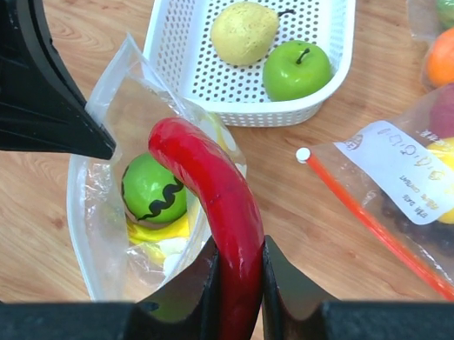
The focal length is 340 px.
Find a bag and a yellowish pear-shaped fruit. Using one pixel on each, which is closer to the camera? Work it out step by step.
Bag: pixel (433, 176), depth ≈ 28.7 cm
Yellowish pear-shaped fruit: pixel (243, 30), depth ≈ 41.0 cm
Comparison: 28.7 < 41.0
Closer to the camera: bag
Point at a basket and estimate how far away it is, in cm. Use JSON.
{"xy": [180, 51], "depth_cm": 46.7}
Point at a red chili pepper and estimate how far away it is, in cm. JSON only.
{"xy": [177, 144], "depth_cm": 14.2}
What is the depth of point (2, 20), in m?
0.160
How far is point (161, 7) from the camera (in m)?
0.418
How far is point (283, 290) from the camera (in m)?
0.086
